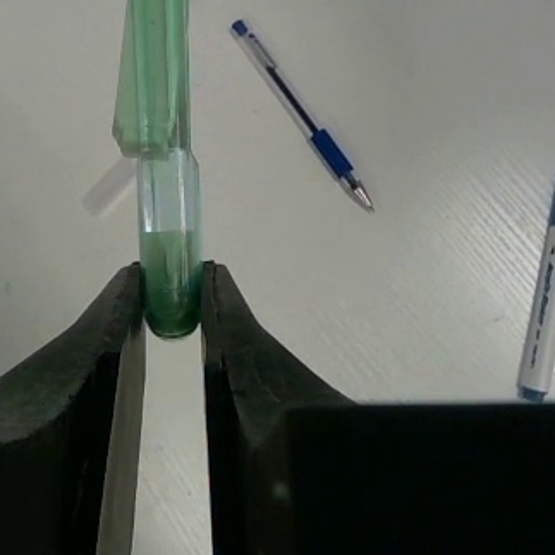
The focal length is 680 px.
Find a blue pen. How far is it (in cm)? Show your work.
Pixel: (323, 143)
Endpoints: (234, 22), (372, 211)
Span in the image = √((372 − 234)² + (211 − 22)²) = 234 px
Physical span ≈ 13.7 cm
Distance = focal length × physical span / span in the image = 680 × 13.7 / 234 = 39.8 cm
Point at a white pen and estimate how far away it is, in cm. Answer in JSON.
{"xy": [545, 322], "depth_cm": 34.5}
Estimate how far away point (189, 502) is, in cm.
37.3
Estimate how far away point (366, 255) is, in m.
0.375
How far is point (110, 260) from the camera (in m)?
0.402
